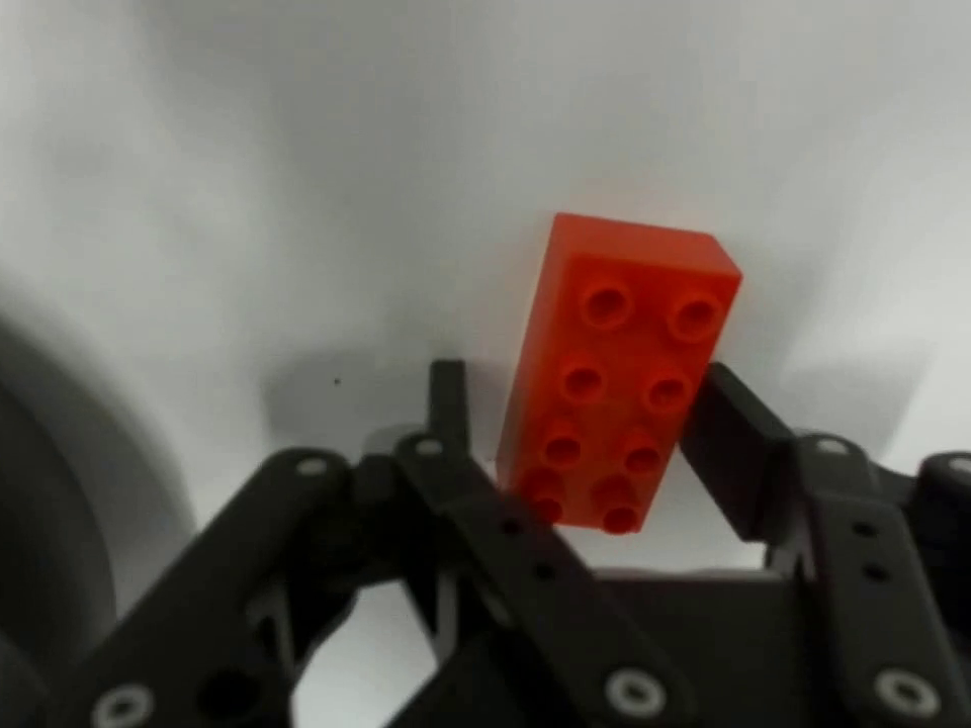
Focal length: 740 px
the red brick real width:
0.034m
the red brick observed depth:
0.137m
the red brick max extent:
0.065m
